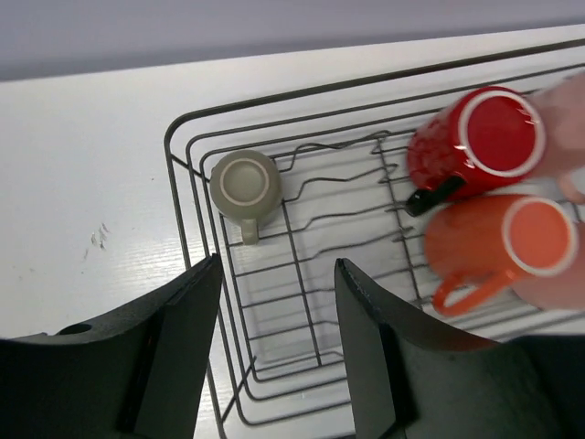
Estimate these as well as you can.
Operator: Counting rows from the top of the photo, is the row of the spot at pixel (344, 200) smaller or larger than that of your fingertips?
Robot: Smaller.
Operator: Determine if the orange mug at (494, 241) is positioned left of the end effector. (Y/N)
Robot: N.
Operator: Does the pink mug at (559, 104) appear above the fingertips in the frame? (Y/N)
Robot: Y.
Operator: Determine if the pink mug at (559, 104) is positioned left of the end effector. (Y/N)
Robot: N.
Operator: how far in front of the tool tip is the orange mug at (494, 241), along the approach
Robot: 8cm.
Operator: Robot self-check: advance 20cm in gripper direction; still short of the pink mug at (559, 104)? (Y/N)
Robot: N.
